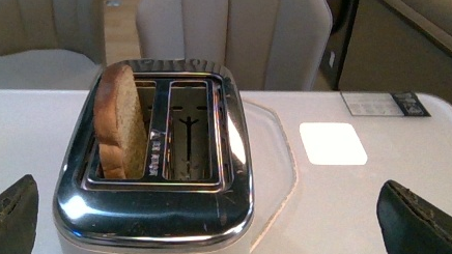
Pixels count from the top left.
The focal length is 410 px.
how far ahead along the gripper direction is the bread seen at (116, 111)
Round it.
Along the tool axis, the bread seen at (116, 111) sits beyond the tool tip by 0.20 meters.
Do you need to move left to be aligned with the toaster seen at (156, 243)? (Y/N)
Y
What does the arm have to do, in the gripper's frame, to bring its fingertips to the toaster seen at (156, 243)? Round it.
In the gripper's frame, the offset from the fingertips to the toaster seen at (156, 243) is 0.02 meters to the left, 0.15 meters down and 0.11 meters forward.
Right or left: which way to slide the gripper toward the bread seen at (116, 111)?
The bread seen at (116, 111) lies to the gripper's left.
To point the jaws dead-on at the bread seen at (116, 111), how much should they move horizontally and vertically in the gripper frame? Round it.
The alignment correction needed for the bread seen at (116, 111) in the gripper's frame is 0.05 meters to the left and 0.10 meters down.
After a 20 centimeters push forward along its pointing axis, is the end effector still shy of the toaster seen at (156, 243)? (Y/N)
N
